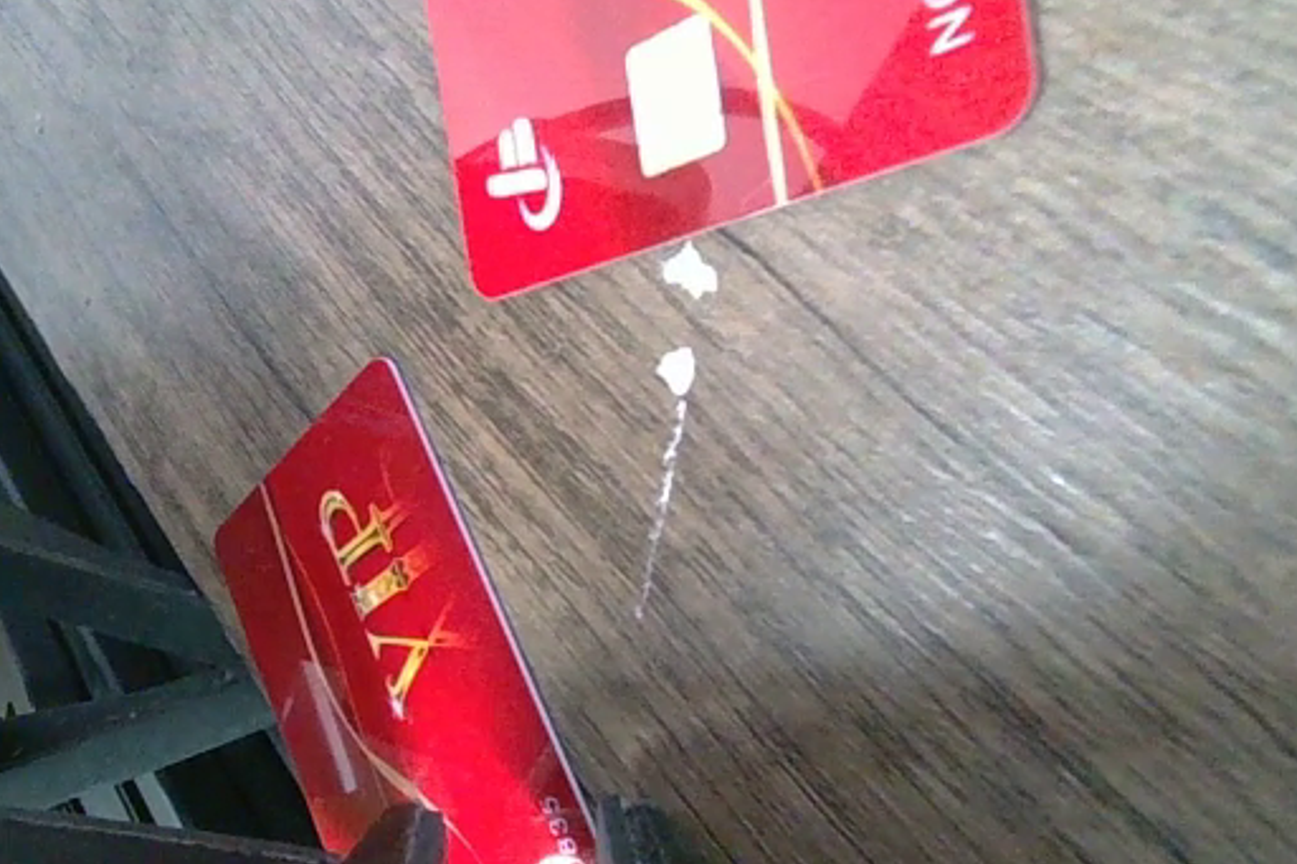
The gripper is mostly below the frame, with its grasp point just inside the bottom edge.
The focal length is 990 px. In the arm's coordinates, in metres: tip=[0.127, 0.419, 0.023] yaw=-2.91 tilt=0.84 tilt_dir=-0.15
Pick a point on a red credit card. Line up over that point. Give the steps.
Red credit card: at (670, 67)
Spot straight below the gripper: (584, 829)
Gap right in the image ≈ 0.011 m
Gap up in the image ≈ 0.071 m
Image right, in the arm's axes = (cos(yaw), sin(yaw)) = (cos(-2.91), sin(-2.91)) = (-0.973, -0.230)
Image up, in the arm's axes = (-sin(yaw), cos(yaw)) = (0.230, -0.973)
Move = gap right × image right + gap up × image up = 0.011 × (-0.973, -0.230) + 0.071 × (0.230, -0.973) = (0.006, -0.072) m
Goal = tip + move = (0.127, 0.419) + (0.006, -0.072) = (0.133, 0.347) m
Distance to move = √(0.006² + (-0.072)²) = 0.072 m
Lined up before moving (within 0.02 m)? 0.072 ≥ 0.02, so no
